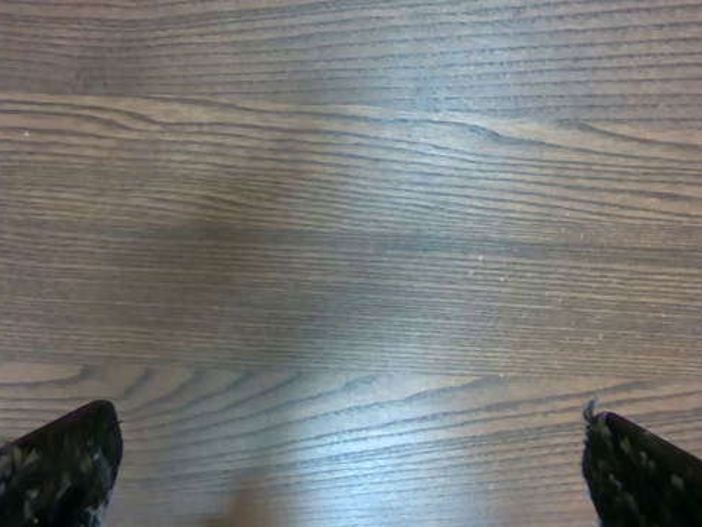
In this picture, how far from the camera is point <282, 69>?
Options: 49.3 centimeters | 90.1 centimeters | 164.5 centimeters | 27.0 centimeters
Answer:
27.0 centimeters
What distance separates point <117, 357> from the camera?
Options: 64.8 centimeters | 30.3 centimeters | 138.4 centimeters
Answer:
30.3 centimeters
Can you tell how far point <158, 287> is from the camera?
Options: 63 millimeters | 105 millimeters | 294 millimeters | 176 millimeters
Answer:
294 millimeters
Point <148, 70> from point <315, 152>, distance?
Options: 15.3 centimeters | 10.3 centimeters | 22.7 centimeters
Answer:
10.3 centimeters
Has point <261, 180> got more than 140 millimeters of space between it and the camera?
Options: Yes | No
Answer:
Yes
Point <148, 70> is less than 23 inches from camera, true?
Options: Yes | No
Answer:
Yes
